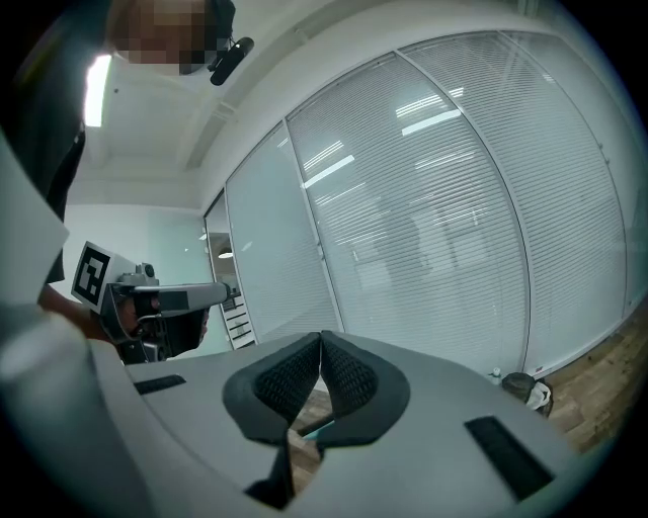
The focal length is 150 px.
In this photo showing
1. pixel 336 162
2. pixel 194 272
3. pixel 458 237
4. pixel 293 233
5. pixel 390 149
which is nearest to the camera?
pixel 458 237

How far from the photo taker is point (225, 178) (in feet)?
5.337

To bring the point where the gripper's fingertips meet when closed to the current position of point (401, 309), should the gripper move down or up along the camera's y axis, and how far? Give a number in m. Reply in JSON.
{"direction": "down", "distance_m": 0.237}

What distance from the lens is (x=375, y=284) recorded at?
83.2 centimetres

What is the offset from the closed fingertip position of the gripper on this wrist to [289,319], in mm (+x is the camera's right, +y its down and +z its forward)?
(-275, 463, 1081)

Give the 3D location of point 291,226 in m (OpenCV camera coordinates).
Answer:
(-0.239, -0.225, 1.105)

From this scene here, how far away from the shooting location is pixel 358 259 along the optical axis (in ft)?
2.859

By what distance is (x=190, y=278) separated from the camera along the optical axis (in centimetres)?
179.7

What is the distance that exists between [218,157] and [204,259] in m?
1.580

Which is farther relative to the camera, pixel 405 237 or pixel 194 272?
pixel 194 272

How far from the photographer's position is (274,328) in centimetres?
129.5

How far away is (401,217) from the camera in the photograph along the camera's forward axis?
28.89 inches

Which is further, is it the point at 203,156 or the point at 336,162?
the point at 203,156

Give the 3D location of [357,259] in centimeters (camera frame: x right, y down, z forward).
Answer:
(20.0, 1.7, 87.5)

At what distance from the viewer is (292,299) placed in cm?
115.2

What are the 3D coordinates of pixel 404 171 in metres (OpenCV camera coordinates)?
(0.431, -0.454, 0.697)

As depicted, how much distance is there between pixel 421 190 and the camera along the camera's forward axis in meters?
0.665

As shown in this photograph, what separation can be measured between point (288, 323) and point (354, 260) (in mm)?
783

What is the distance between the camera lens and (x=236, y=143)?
4.941 ft

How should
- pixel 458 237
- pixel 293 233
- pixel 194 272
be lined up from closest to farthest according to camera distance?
1. pixel 458 237
2. pixel 293 233
3. pixel 194 272

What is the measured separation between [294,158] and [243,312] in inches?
94.68

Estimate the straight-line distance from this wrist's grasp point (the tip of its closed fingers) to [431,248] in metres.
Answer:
0.788

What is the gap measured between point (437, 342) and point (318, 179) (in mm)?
1237

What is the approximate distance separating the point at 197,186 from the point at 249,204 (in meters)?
1.964

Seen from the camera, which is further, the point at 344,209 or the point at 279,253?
the point at 279,253

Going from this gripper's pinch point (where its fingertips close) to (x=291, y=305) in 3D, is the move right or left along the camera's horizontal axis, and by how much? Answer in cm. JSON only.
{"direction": "left", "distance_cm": 24.8}

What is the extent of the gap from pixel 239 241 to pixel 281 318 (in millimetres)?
908
